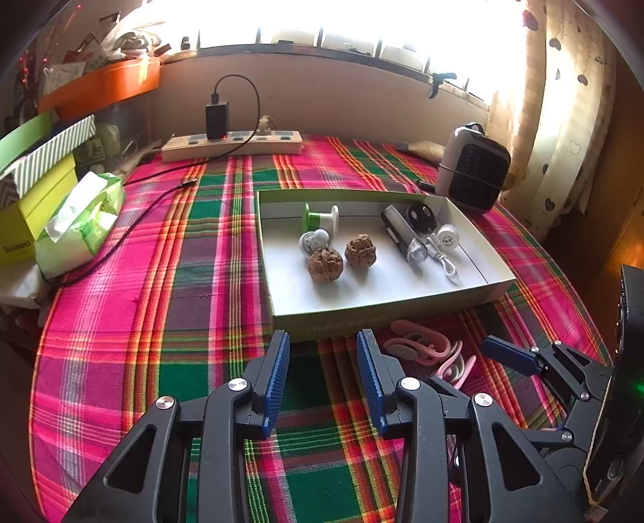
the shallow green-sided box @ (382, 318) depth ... 16.7 centimetres.
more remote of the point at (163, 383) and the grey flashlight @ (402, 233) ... The grey flashlight @ (402, 233).
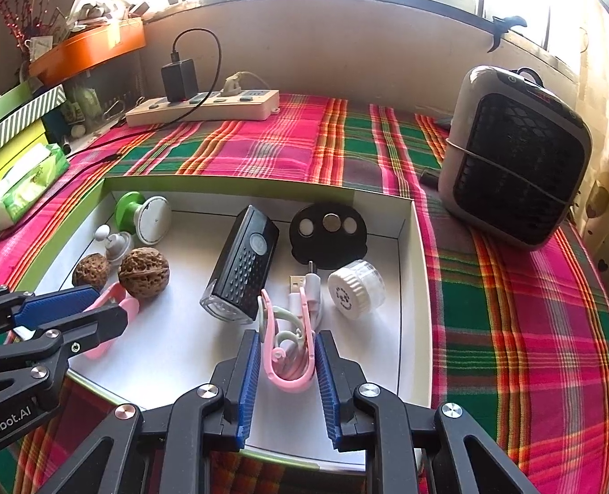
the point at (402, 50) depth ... 35.0 centimetres.
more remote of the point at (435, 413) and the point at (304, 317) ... The point at (304, 317).
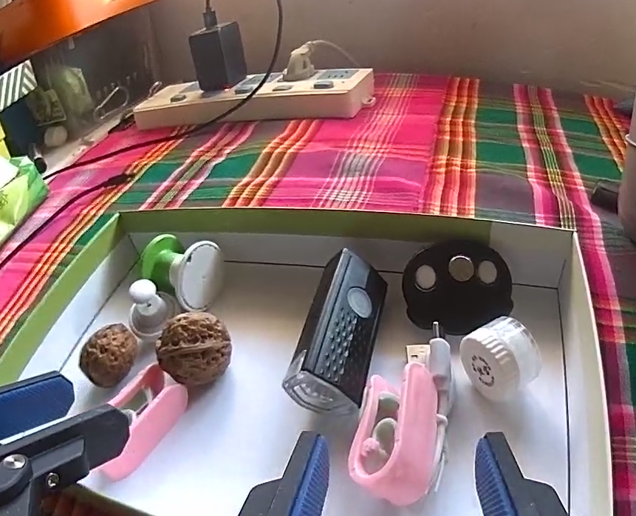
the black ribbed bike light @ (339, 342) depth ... 15.9 centimetres.
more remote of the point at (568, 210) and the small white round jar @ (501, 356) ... The point at (568, 210).
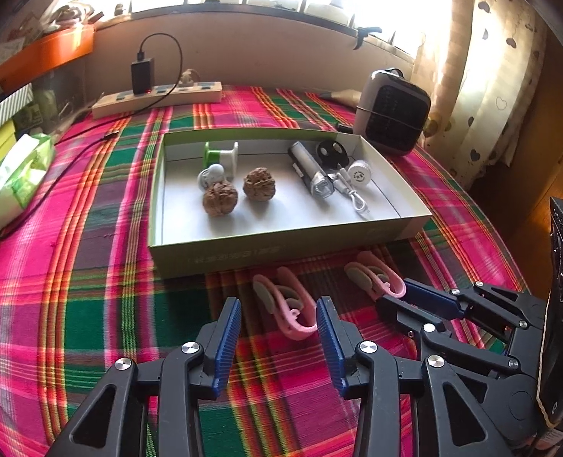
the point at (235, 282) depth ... 15.0 centimetres.
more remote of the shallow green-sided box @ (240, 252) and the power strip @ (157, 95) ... The power strip.
